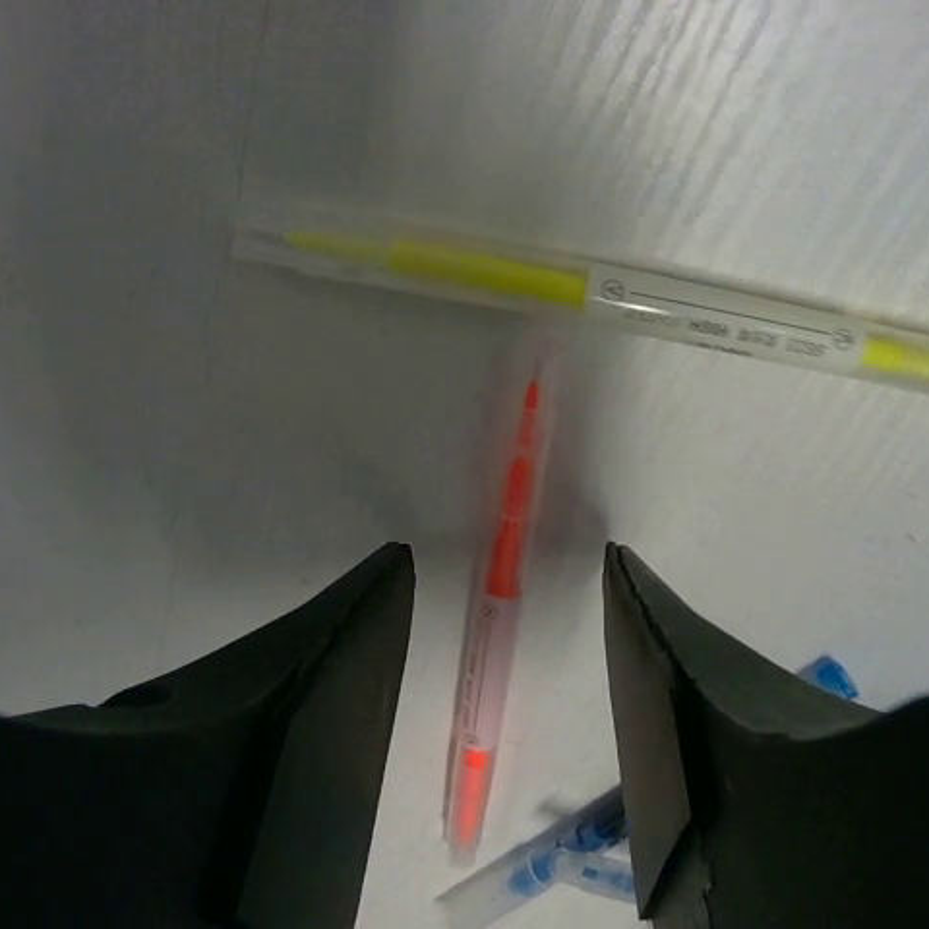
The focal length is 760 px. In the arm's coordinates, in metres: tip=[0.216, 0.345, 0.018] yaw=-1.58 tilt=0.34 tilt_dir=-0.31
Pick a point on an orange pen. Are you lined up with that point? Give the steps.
Orange pen: at (496, 595)
Spot straight below the gripper: (504, 543)
Offset right in the image ≈ -0.002 m
Offset up in the image ≈ -0.014 m
Image right, in the arm's axes = (cos(yaw), sin(yaw)) = (cos(-1.58), sin(-1.58)) = (-0.009, -1.000)
Image up, in the arm's axes = (-sin(yaw), cos(yaw)) = (1.000, -0.009)
Move = offset right · image right + offset up · image up = -0.002 · (-0.009, -1.000) + (-0.014) · (1.000, -0.009) = (-0.014, 0.002) m
Target = tip + move = (0.216, 0.345) + (-0.014, 0.002) = (0.202, 0.347) m
Length of the move = √((-0.014)² + 0.002²) = 0.014 m
Lined up (within 0.02 m)? 0.014 < 0.02, so yes
